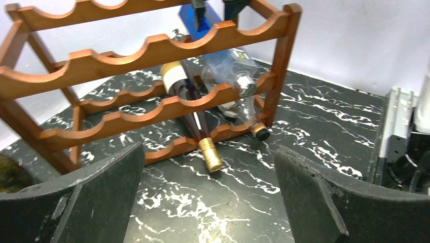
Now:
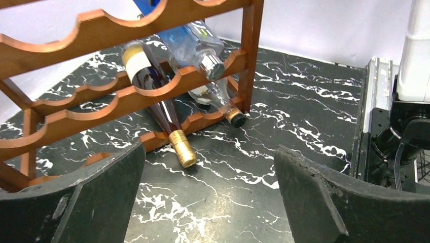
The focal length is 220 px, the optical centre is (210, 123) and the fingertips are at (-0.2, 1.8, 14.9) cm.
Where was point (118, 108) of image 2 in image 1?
[161, 113]
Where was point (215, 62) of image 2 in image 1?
[249, 82]
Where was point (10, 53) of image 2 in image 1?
[93, 64]
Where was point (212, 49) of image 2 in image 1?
[247, 71]
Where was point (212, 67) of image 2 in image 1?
[246, 86]
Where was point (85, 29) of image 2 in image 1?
[151, 48]
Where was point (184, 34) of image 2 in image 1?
[224, 56]
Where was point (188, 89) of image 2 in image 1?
[221, 102]
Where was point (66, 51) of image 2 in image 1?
[132, 64]
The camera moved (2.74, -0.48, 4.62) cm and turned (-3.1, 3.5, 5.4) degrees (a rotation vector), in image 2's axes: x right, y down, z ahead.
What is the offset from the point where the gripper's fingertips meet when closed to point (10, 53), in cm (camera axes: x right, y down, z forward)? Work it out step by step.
Match in image 1: (93, 64)
Lens distortion: small
Corrected for the turn = (93, 64) rotated by (3.1, -3.5, -5.4) degrees = (67, 61)
Disparity in x = 67 - 10 = 57 px
Pixels from centre = 67 - 210 = -143 px
Depth = (focal length · move right - pixels from centre · move ahead) / disparity = (220 · 2.74 - (-143) · 4.62) / 57 = (602.8 - (-660.66)) / 57 = 1263.46 / 57 = 22.2 cm
Right of the camera ≈ -20.5 cm
Down from the camera ≈ -7.2 cm
From the fingertips = (right, down, depth) - fingertips = (-20.5, -7.2, 22.2) - (-0.2, 1.8, 14.9) = (-20.3, -9.0, 7.3) cm
Between the fingers? no
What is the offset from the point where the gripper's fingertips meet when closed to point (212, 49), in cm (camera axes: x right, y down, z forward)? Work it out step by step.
Match in image 1: (247, 71)
Lens distortion: small
Corrected for the turn = (247, 71) rotated by (3.1, -3.5, -5.4) degrees = (228, 56)
Disparity in x = 228 - 212 = 16 px
Pixels from centre = 228 - 210 = 18 px
Depth = (focal length · move right - pixels from centre · move ahead) / disparity = (220 · 2.74 - 18 · 4.62) / 16 = (602.8 - 83.16) / 16 = 519.64 / 16 = 32.5 cm
Right of the camera = (x - centre x) · depth / focal length = (212 - 210) · 32.5 / 220 = 0.3 cm
Down from the camera = (y - centre y) · depth / focal length = (49 - 123) · 32.5 / 220 = -10.9 cm
From the fingertips = (right, down, depth) - fingertips = (0.3, -10.9, 32.5) - (-0.2, 1.8, 14.9) = (0.5, -12.7, 17.6) cm
Between the fingers? no
